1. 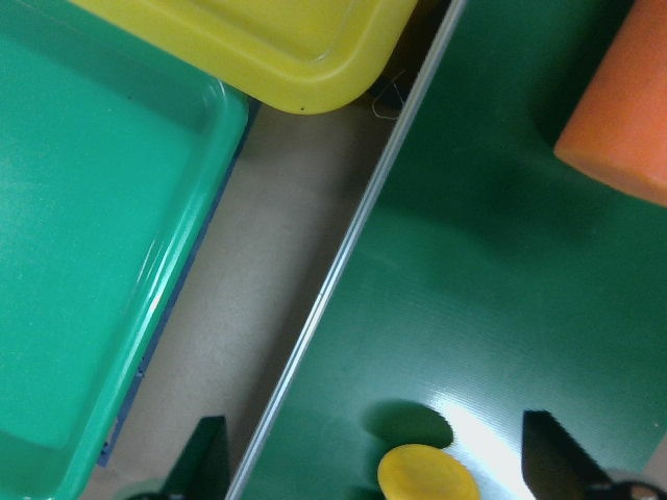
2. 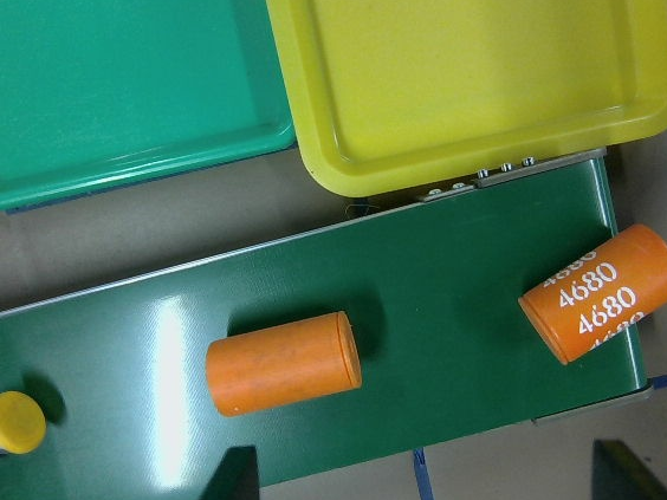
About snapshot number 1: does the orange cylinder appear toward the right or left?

Right

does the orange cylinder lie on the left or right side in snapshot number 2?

Right

